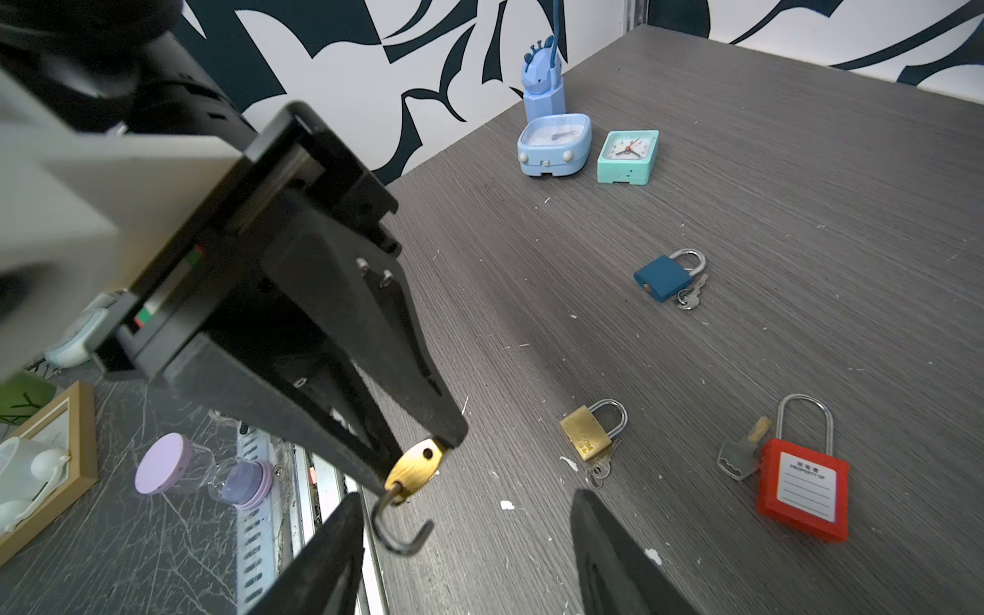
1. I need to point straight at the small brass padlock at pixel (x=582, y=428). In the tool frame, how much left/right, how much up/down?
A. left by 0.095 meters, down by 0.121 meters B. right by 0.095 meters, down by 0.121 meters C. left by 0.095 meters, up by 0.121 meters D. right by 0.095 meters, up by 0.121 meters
B. right by 0.095 meters, down by 0.121 meters
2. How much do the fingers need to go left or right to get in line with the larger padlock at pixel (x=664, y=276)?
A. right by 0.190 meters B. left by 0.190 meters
A. right by 0.190 meters
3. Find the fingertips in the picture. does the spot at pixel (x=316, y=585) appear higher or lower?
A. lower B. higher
A. lower
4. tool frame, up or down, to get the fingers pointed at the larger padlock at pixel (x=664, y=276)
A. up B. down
B. down
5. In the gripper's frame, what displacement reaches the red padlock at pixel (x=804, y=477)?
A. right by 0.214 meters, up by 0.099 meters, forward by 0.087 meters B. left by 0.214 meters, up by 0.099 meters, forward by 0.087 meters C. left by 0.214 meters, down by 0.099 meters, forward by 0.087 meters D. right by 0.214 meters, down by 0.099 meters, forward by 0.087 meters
D. right by 0.214 meters, down by 0.099 meters, forward by 0.087 meters
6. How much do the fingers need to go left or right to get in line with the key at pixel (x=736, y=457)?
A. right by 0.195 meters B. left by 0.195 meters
A. right by 0.195 meters
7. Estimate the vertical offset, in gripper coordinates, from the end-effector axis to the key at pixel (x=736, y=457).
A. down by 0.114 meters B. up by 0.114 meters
A. down by 0.114 meters
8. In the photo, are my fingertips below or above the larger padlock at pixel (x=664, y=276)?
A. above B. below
B. below
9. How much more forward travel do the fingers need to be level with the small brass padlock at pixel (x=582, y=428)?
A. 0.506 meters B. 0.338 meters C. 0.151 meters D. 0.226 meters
C. 0.151 meters
